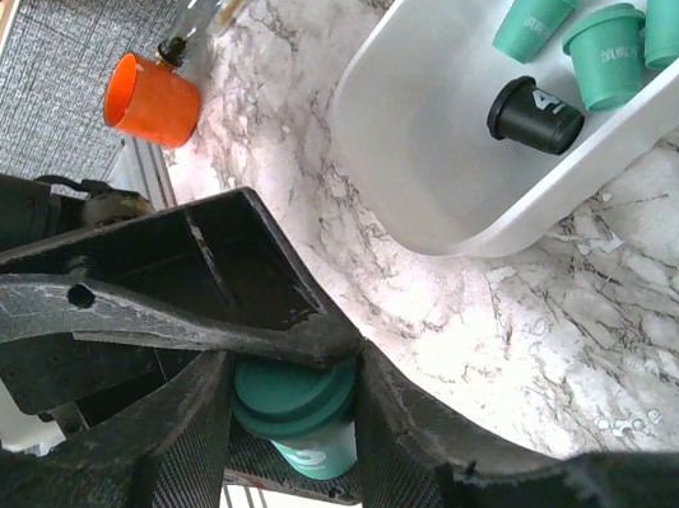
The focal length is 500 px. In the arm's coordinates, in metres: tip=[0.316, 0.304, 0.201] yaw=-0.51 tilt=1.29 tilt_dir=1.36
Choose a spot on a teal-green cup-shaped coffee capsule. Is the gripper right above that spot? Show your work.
Teal-green cup-shaped coffee capsule: at (601, 42)
Going straight down, the gripper lands at: (281, 355)
Gap right in the picture ≈ 0.073 m
Gap up in the picture ≈ 0.161 m
Picture right, in the arm's axes = (cos(yaw), sin(yaw)) = (cos(-0.51), sin(-0.51)) = (0.873, -0.488)
Picture up, in the arm's axes = (-sin(yaw), cos(yaw)) = (0.488, 0.873)
Move = gap right × picture right + gap up × picture up = 0.073 × (0.873, -0.488) + 0.161 × (0.488, 0.873) = (0.142, 0.105) m
Goal = tip + move = (0.316, 0.304) + (0.142, 0.105) = (0.458, 0.409) m
Length of the move = √(0.142² + 0.105²) = 0.177 m
Lined up (within 0.02 m)? 0.177 ≥ 0.02, so no
